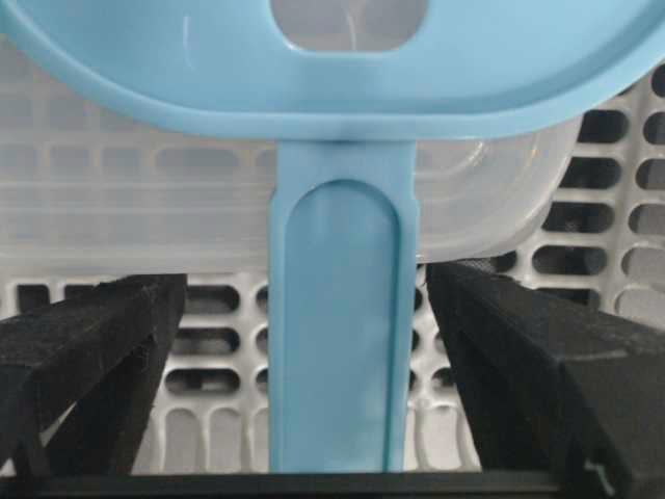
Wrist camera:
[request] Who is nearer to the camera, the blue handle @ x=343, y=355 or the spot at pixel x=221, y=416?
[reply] The blue handle @ x=343, y=355
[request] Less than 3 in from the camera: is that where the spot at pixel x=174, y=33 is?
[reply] No
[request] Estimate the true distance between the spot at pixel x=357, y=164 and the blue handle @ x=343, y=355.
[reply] 1.3 in
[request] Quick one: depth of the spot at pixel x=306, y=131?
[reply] 4.0 in
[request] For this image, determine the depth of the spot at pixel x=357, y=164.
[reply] 4.2 in
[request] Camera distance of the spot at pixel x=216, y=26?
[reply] 4.1 in
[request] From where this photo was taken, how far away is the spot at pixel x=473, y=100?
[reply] 4.2 in
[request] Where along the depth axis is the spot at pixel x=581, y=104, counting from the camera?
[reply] 4.0 in
